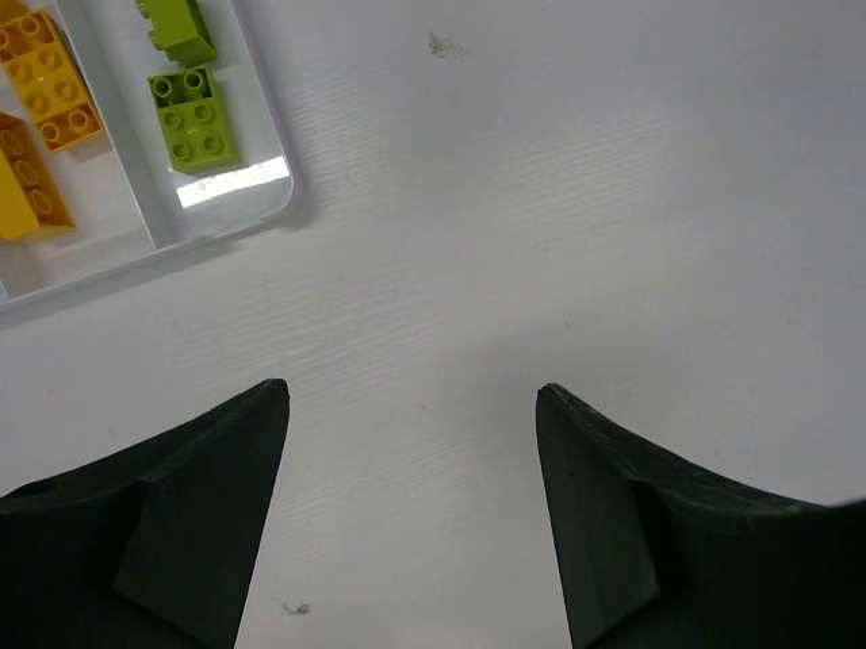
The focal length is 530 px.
1. Need to know how long the lime green brick seen at [191, 108] is before moving on. [centimeters]
5.0 cm
2. To pick up the lime green brick seen at [191, 108], how wide is it across, in centimeters?
3.4 cm
3. What's the depth to the lime green brick seen at [191, 108], in centimeters?
26.8 cm
4. What's the camera depth reading for the white compartmented tray, in centimeters?
28.9 cm
